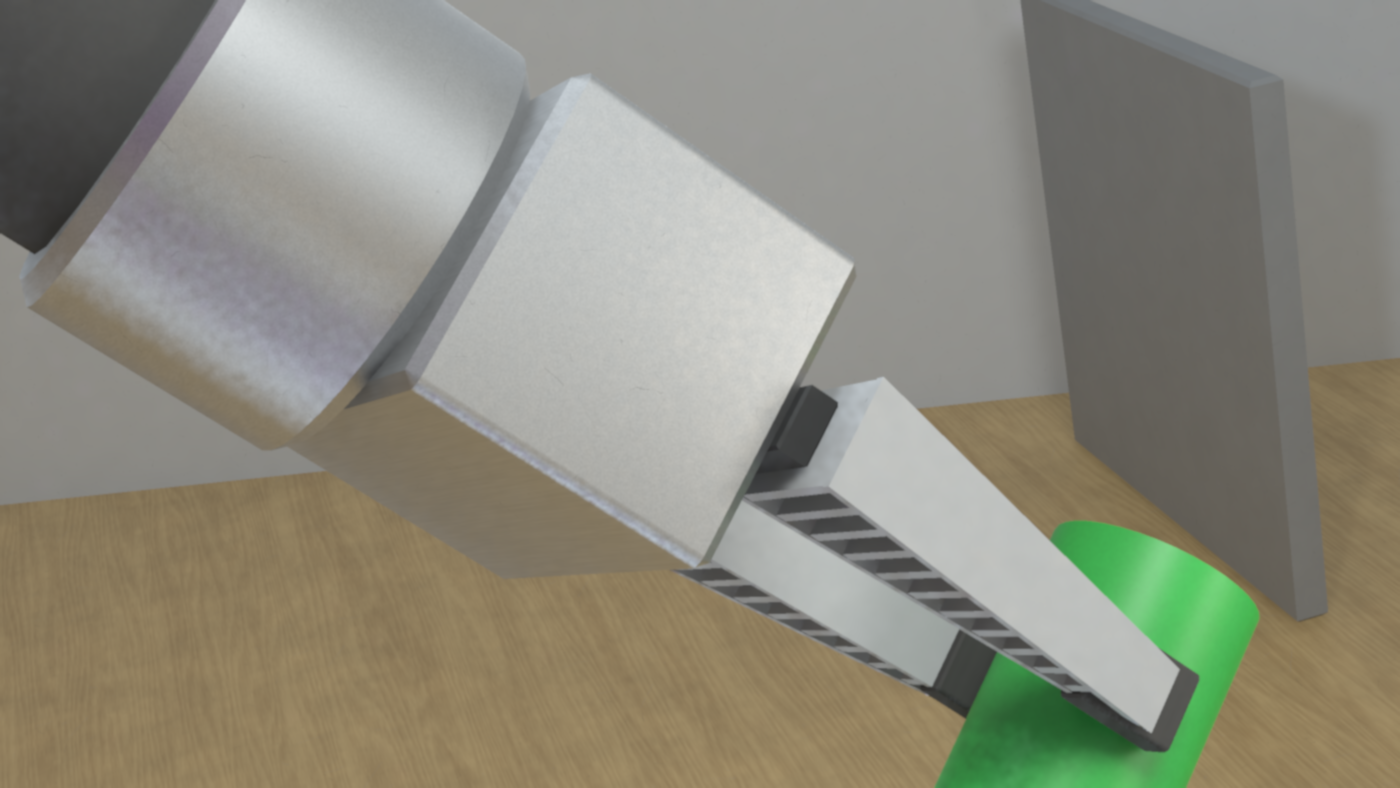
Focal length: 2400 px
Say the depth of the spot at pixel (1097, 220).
2.32 meters.

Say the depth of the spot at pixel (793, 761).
2.04 meters.

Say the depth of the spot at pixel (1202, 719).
0.41 meters.

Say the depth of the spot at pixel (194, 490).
2.86 meters.

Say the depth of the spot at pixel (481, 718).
2.21 meters.

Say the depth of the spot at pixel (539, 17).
2.59 meters.

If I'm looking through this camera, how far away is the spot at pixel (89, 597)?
2.62 meters.

